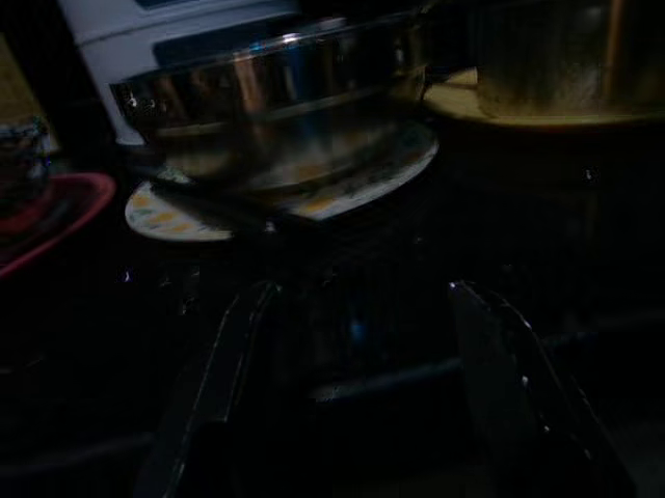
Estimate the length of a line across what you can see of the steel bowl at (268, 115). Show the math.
True size ≈ 14.6 cm
Edges: (156, 149), (423, 70)
Size in the image = √((423 − 156)² + (149 − 70)²) = 278 px
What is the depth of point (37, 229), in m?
0.233
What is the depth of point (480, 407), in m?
0.085
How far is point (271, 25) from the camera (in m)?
0.403
